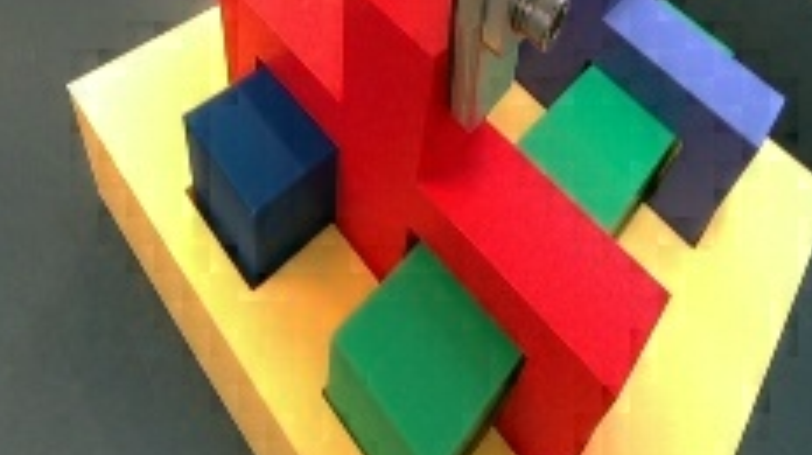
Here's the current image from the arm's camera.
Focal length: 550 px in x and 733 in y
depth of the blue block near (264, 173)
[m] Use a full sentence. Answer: In camera coordinates, the blue block near (264, 173) has a depth of 0.162 m.
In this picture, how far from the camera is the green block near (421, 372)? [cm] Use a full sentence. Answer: The estimated depth of the green block near (421, 372) from the camera is 13.9 cm.
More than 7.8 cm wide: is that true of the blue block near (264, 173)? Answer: no
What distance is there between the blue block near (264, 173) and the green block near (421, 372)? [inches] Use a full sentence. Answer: Between the blue block near (264, 173) and the green block near (421, 372), the distance is 2.5 in.
